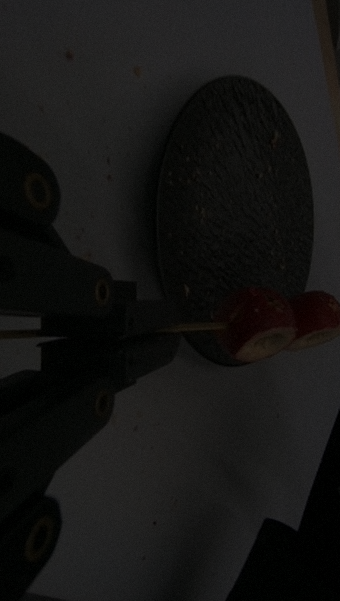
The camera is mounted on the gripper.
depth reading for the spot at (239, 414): 11.7 inches
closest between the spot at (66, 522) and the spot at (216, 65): the spot at (66, 522)
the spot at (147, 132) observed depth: 7.4 inches
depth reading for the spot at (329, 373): 17.8 inches
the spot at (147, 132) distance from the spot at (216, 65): 3.5 inches
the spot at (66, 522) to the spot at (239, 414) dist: 6.7 inches
